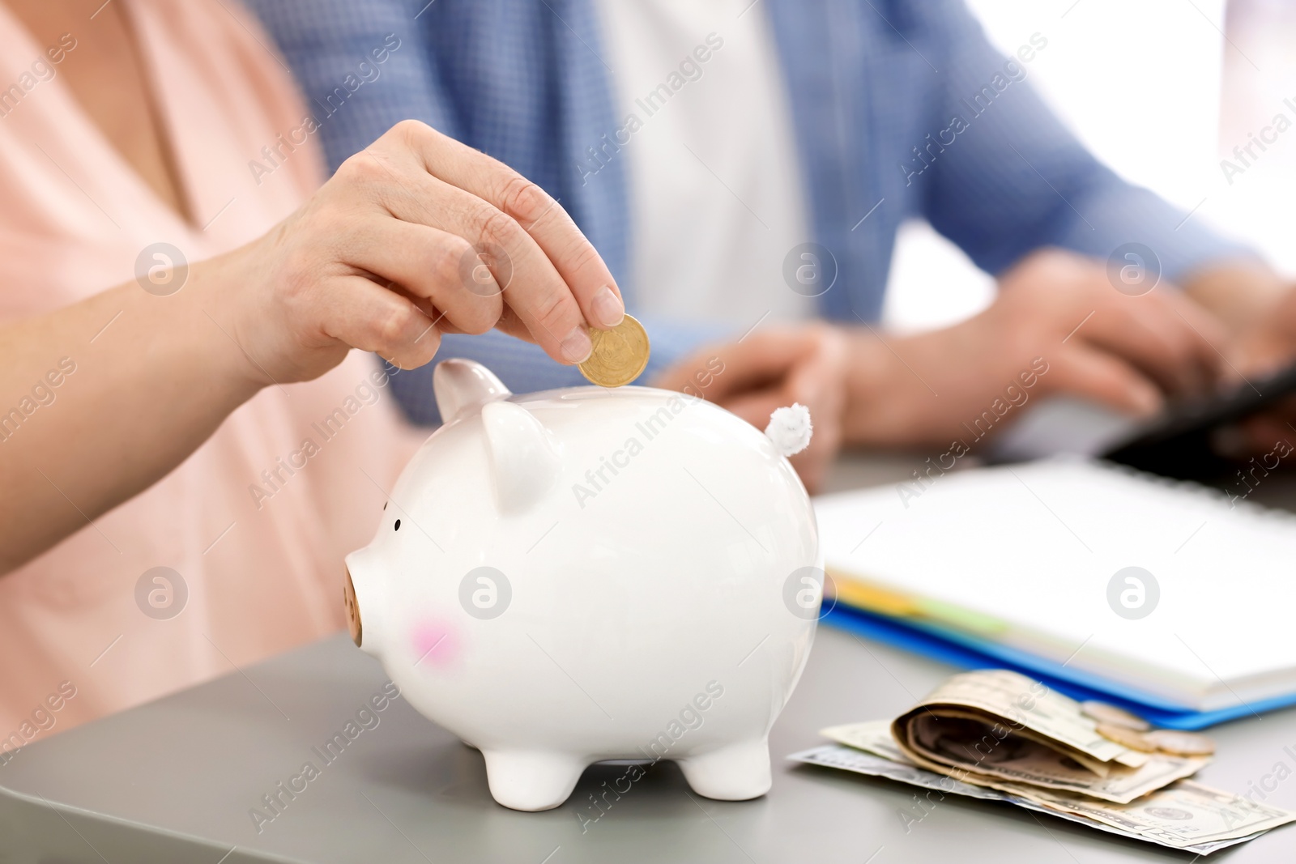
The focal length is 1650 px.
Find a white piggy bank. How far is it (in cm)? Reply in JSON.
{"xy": [591, 585], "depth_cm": 50.9}
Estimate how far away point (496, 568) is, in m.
0.51
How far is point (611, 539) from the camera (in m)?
0.51
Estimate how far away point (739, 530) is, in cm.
52.3
